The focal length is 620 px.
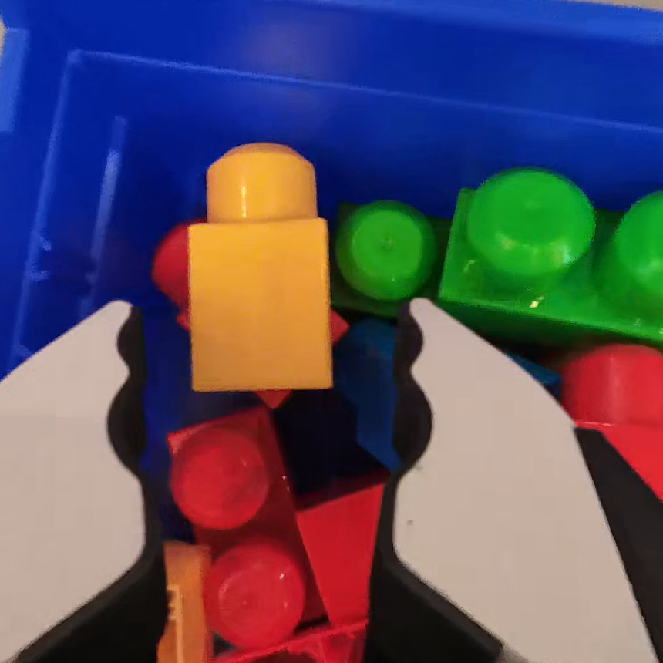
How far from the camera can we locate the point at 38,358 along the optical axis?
3.97 inches

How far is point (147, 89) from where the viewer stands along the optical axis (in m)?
0.139

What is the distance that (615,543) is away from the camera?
2.99 inches

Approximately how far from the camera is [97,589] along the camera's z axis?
6.5 cm
